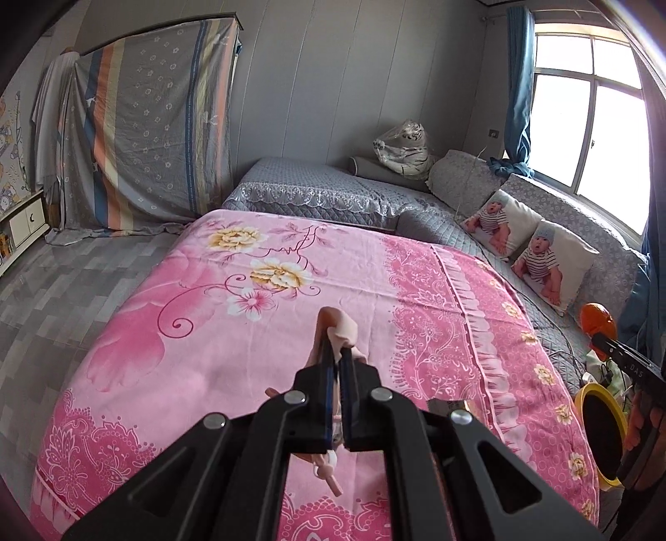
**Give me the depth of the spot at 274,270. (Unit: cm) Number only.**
39.8

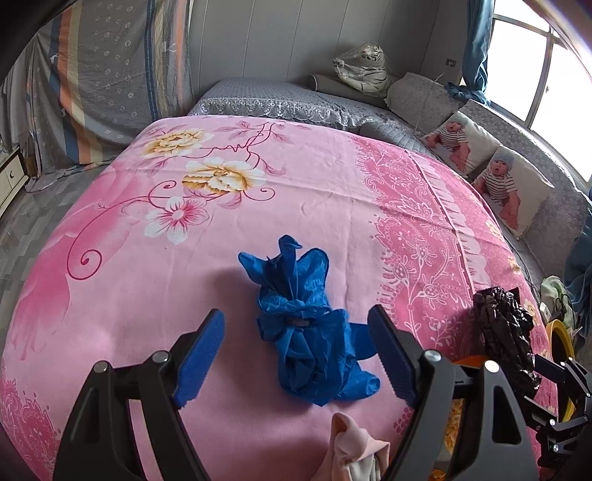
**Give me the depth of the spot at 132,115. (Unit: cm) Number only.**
111.7

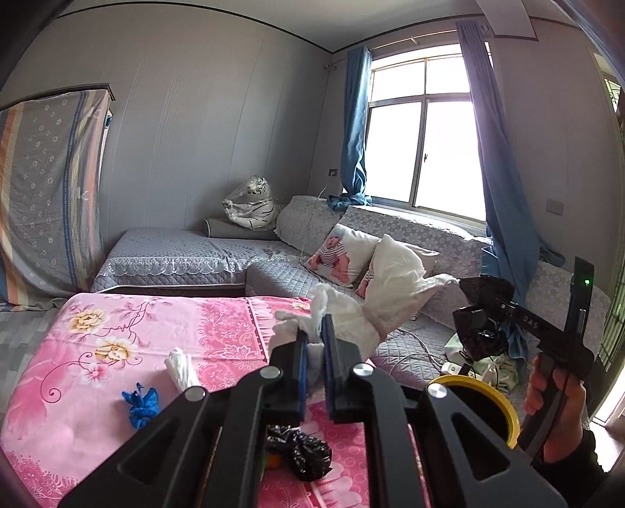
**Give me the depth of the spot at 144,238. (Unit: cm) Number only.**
150.9

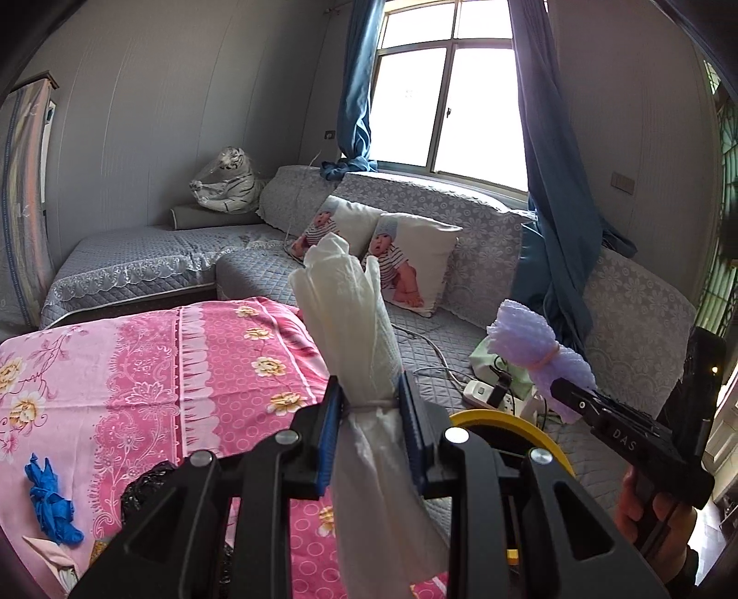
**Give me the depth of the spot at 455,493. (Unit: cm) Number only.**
6.3

